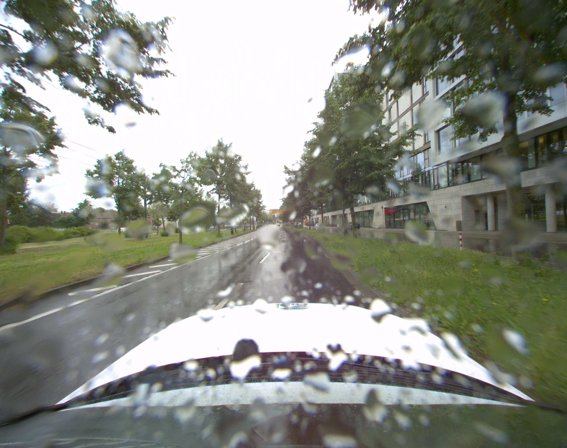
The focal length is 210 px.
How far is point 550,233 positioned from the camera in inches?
542

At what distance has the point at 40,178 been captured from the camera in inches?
640

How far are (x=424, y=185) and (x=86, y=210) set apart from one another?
4915cm

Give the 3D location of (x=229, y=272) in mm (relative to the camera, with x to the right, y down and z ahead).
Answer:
(-1941, 1636, 7082)

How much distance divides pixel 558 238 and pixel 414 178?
19329 millimetres

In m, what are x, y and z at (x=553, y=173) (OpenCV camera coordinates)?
(17.66, -3.22, 14.05)

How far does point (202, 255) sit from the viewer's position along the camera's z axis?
1119 cm

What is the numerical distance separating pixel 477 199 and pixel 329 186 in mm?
16565

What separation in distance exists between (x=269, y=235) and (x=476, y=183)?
2544 inches

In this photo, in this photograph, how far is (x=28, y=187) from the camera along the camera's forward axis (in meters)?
23.5

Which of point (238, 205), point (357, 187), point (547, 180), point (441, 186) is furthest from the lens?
point (238, 205)

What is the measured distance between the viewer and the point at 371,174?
11.5 metres

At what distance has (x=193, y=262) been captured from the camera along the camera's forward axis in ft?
29.8

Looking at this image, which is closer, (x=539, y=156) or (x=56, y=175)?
(x=539, y=156)

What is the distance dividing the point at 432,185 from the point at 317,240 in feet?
59.5

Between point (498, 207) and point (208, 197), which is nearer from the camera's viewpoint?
point (498, 207)

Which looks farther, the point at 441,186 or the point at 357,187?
the point at 441,186

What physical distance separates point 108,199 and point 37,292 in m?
21.8

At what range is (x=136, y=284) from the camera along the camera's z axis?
584 centimetres

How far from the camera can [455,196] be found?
71.8 feet

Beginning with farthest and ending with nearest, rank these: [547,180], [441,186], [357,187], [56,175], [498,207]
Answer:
[441,186] → [498,207] → [56,175] → [547,180] → [357,187]

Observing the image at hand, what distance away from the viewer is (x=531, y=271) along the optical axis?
4.50m

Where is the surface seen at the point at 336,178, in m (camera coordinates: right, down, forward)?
(3.72, -3.30, 16.02)
